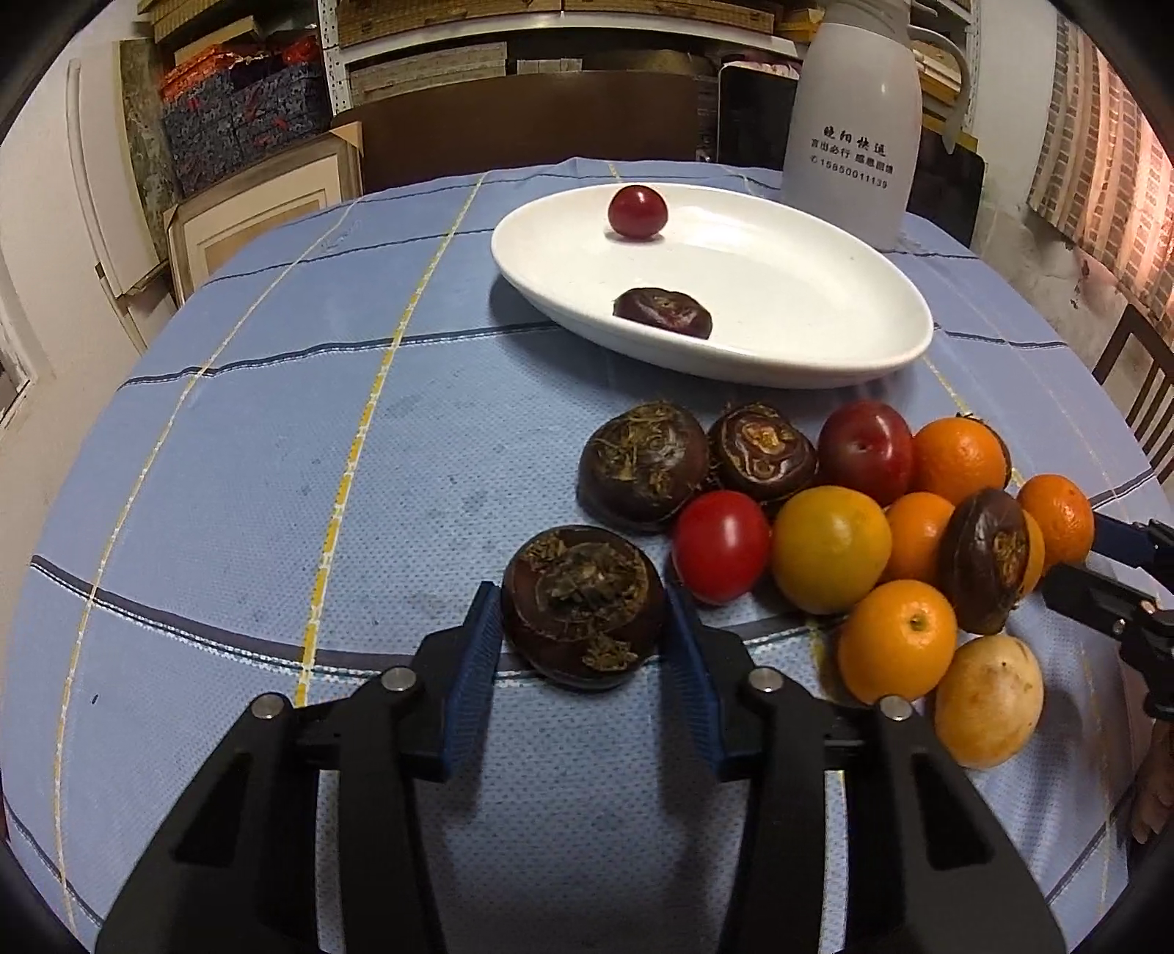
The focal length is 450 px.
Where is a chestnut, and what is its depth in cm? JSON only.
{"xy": [580, 591], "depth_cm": 10.5}
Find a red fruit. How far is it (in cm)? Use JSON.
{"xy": [866, 442], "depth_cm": 12.7}
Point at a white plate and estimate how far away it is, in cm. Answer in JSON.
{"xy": [805, 306], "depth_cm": 23.0}
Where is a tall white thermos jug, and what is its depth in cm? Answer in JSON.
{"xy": [853, 140], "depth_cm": 26.0}
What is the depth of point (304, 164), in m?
0.735
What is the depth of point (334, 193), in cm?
79.9
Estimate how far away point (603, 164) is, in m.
0.465
